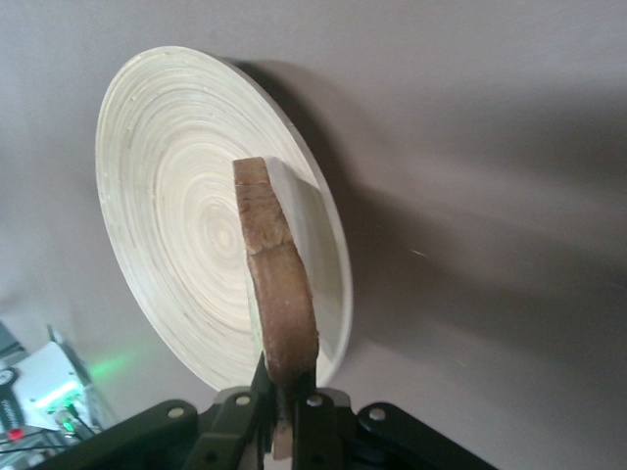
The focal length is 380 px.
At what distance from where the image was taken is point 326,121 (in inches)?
9.43

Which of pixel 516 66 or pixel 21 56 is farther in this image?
pixel 21 56

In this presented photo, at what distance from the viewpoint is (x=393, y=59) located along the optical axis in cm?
20.4

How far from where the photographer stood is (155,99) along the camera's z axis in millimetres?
301

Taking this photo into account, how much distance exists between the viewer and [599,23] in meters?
0.152

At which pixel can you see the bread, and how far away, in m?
[279,305], 0.123 m

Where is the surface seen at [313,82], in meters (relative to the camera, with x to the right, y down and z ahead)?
(-0.002, -0.097, 0.237)

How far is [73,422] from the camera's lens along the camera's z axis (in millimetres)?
779

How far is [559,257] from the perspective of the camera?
7.31 inches

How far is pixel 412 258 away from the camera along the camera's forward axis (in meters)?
0.233

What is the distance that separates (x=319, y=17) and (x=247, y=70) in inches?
2.68

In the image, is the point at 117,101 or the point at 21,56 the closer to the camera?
the point at 117,101

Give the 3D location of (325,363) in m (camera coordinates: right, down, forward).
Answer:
(0.007, 0.088, 0.261)

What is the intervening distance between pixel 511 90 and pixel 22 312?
3.665 ft

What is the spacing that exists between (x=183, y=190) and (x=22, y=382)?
0.678 m

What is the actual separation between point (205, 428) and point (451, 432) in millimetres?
207

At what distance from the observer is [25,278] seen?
79.7 centimetres

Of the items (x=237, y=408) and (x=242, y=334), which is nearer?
(x=237, y=408)
